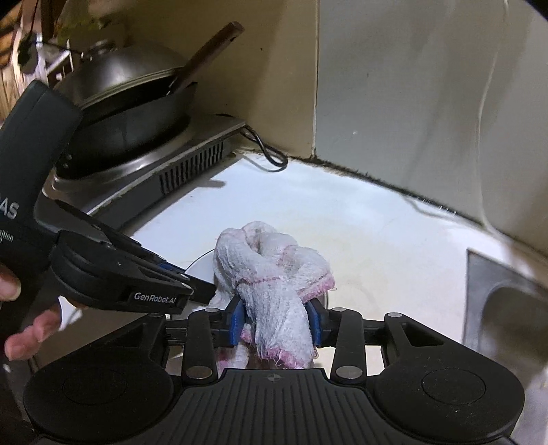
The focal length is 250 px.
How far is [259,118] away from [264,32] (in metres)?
0.17

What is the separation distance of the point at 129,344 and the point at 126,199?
280 mm

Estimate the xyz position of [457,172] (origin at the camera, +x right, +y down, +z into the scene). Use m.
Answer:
(0.291, -0.101, 0.318)

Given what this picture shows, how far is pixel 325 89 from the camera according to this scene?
36.1cm

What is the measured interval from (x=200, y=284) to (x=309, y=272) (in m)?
0.11

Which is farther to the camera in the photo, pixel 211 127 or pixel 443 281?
pixel 211 127

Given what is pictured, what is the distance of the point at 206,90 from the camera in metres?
0.47

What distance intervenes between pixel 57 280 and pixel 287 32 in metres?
0.44

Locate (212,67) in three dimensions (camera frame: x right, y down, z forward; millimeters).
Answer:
(-123, -342, 428)

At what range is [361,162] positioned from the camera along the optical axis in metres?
0.41

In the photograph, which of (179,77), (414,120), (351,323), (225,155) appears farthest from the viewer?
(225,155)

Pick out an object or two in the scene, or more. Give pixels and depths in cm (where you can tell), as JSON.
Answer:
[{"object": "lidded dark wok", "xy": [129, 92], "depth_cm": 23.1}, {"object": "bowl", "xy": [202, 265]}, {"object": "wooden handle", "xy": [208, 51], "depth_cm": 22.7}, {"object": "cooker", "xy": [178, 154], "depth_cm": 32.9}, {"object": "cloth", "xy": [274, 274], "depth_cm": 12.7}, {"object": "black cable", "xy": [270, 154]}]

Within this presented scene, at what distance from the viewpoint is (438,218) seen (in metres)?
0.35

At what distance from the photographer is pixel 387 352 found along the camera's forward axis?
0.08m

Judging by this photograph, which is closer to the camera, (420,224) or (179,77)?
(179,77)

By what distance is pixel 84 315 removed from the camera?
23.5cm

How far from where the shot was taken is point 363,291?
265 mm

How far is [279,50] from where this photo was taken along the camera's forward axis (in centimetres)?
34.9
